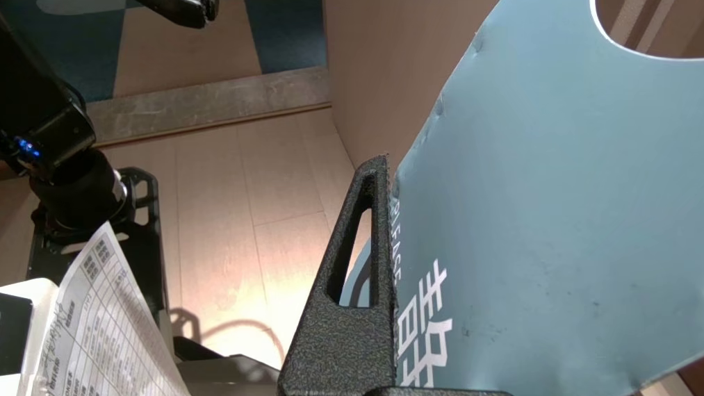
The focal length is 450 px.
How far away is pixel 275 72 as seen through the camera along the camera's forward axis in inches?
64.26

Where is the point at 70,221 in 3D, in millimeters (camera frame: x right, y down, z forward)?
(-352, 29, 562)

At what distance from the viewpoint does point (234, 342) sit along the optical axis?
1.019 m

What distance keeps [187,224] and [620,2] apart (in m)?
1.172

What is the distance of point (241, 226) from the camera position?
4.019ft

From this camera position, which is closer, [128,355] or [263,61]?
[128,355]

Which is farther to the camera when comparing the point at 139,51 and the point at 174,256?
the point at 139,51

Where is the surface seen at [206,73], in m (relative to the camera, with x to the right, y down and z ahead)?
(-0.531, -0.451, 1.641)

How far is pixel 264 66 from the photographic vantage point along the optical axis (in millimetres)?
1645

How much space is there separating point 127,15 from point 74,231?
1793mm

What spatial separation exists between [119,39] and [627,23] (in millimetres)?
1989

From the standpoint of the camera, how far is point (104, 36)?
186.1 centimetres

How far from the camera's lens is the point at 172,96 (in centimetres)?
158.3

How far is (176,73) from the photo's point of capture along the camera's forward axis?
166.6 centimetres

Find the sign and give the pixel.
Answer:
(577, 192)

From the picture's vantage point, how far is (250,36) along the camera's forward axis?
5.846 feet

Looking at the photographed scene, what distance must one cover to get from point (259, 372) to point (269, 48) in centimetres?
130.5

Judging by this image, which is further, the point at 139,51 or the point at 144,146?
the point at 139,51
